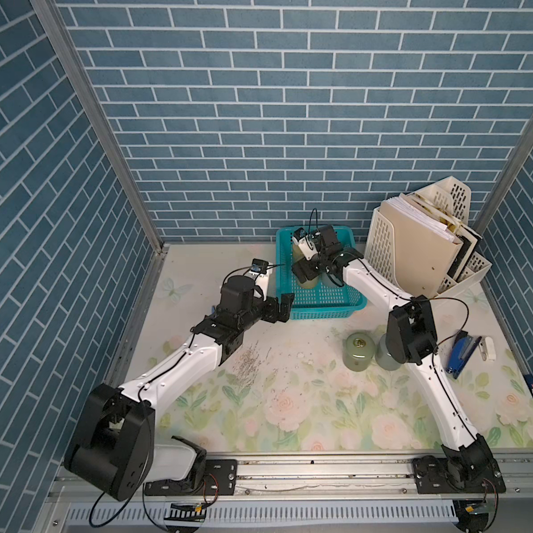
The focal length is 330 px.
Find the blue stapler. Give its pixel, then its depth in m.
(465, 344), 0.954 m
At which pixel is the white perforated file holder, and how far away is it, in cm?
(452, 193), 108.1 cm
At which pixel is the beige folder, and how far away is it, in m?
(426, 258), 0.852 m
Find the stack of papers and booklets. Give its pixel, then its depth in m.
(423, 213), 0.886 m
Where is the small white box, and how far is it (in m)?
(489, 352), 0.934 m
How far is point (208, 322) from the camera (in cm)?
64.8
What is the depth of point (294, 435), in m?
0.815
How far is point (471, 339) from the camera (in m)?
0.970
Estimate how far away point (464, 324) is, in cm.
66.8
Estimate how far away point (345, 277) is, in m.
0.798
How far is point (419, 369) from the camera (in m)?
0.675
